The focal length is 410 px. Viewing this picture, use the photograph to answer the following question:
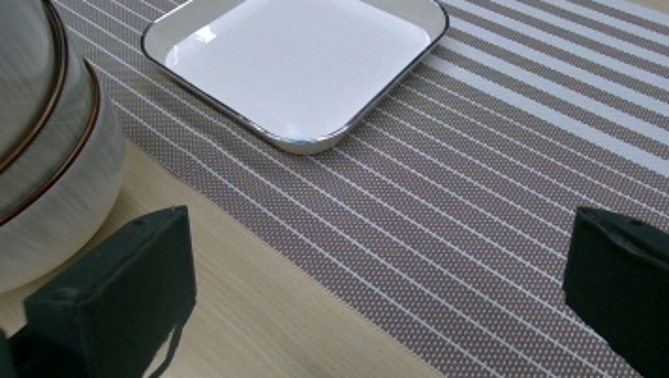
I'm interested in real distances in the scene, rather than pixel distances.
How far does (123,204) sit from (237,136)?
67 millimetres

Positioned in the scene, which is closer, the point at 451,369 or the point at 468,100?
the point at 451,369

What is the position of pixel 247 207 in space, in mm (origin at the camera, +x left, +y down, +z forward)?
(43, 9, 202)

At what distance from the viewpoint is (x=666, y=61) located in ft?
0.844

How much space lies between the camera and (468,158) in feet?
0.708

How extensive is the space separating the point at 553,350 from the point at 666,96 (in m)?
0.181

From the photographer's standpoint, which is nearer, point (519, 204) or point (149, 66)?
point (519, 204)

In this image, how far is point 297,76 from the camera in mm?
252

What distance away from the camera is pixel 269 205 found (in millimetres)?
202

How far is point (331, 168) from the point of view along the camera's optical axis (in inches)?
8.43

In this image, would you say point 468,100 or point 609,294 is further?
point 468,100

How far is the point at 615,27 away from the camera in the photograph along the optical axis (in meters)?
0.278

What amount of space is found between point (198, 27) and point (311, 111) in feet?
0.363

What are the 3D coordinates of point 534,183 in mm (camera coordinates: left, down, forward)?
(-102, -3, 206)

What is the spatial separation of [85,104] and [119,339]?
11.4 cm

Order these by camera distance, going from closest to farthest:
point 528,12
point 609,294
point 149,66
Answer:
point 609,294, point 149,66, point 528,12

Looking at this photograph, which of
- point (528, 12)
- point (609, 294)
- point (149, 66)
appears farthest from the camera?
point (528, 12)

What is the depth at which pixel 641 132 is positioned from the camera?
0.732 feet

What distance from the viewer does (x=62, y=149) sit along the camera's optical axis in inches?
5.41

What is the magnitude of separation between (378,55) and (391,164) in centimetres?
8.6

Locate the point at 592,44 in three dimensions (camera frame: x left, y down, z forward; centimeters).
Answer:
(-17.3, -9.7, 26.8)

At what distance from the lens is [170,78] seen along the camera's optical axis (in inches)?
10.10
